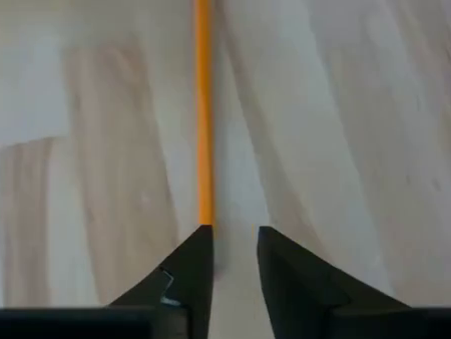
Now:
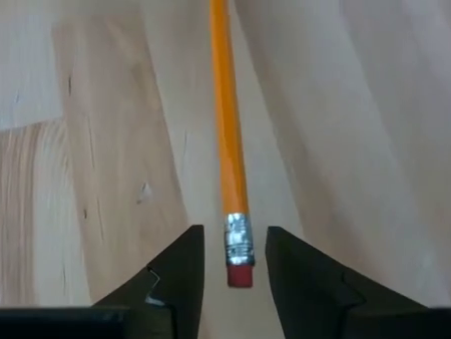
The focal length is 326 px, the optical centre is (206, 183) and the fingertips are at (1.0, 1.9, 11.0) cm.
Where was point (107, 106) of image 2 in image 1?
[110, 124]
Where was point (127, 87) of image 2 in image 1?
[128, 106]
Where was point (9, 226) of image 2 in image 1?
[26, 227]
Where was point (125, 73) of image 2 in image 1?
[126, 94]
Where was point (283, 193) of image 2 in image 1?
[257, 199]
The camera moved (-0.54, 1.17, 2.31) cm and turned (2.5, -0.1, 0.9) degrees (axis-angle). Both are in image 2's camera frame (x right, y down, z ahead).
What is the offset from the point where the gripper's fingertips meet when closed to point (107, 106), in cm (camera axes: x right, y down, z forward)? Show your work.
Match in image 1: (110, 124)
Lens distortion: small
With the camera's turn undone = (110, 124) rotated by (-2.5, 0.1, -0.9) degrees = (110, 140)
Shift in y = 140 − 106 = 34 px
Pixels from centre = 140 − 183 = -43 px
Depth = (focal length × move down − pixels from centre × move ahead) / shift = (326 × 1.17 − (-43) × 2.31) / 34 = (381.42 − (-99.33)) / 34 = 480.75 / 34 = 14.1 cm
Right of the camera = (x − centre x) × depth / focal length = (107 − 206) × 14.1 / 326 = -4.3 cm
Down from the camera = (y − centre y) × depth / focal length = (106 − 183) × 14.1 / 326 = -3.3 cm
Offset = (right, down, depth) − fingertips = (-4.3, -3.3, 14.1) − (1.0, 1.9, 11.0) = (-5.3, -5.2, 3.1) cm
Between the fingers? no
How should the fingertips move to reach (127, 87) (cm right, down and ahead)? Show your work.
Match in image 1: (128, 106)
Lens distortion: small
With the camera's turn undone = (128, 106) rotated by (-2.5, 0.1, -0.9) degrees = (128, 122)
Shift in y = 122 − 87 = 35 px
Pixels from centre = 122 − 183 = -61 px
Depth = (focal length × move down − pixels from centre × move ahead) / shift = (326 × 1.17 − (-61) × 2.31) / 35 = (381.42 − (-140.91)) / 35 = 522.33 / 35 = 14.9 cm
Right of the camera = (x − centre x) × depth / focal length = (127 − 206) × 14.9 / 326 = -3.6 cm
Down from the camera = (y − centre y) × depth / focal length = (87 − 183) × 14.9 / 326 = -4.4 cm
Offset = (right, down, depth) − fingertips = (-3.6, -4.4, 14.9) − (1.0, 1.9, 11.0) = (-4.6, -6.3, 3.9) cm
Between the fingers? no
